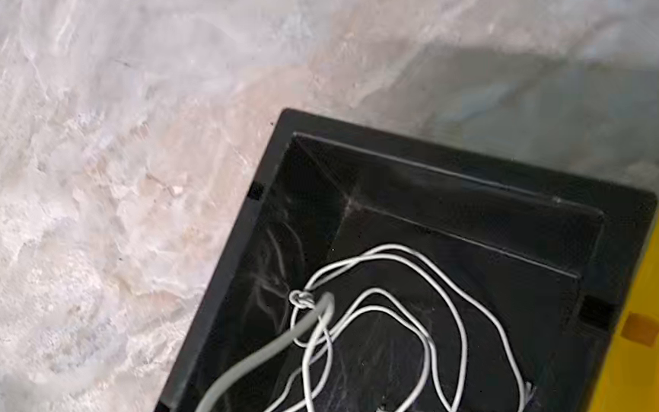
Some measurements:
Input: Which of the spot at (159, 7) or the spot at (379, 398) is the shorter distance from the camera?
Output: the spot at (379, 398)
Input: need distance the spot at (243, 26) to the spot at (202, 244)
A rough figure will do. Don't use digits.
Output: fourteen centimetres
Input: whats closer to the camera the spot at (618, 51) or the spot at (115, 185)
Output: the spot at (618, 51)
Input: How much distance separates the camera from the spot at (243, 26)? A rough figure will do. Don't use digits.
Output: thirty-four centimetres
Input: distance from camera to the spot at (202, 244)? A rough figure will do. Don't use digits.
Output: thirty centimetres
